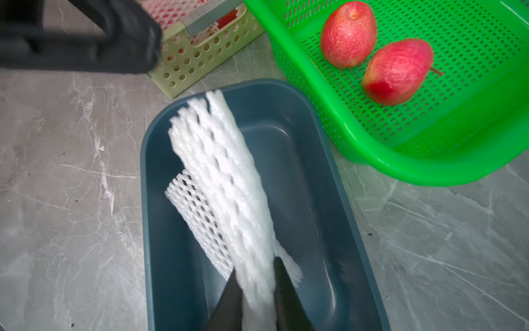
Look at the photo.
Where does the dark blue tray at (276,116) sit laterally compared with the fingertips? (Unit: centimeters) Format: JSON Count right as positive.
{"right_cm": 2}
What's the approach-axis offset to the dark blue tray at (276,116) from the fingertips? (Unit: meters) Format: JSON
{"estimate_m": 0.16}
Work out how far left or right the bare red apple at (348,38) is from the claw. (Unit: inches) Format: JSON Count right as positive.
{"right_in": 4}
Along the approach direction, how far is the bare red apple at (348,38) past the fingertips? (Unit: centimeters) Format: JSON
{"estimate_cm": 18}
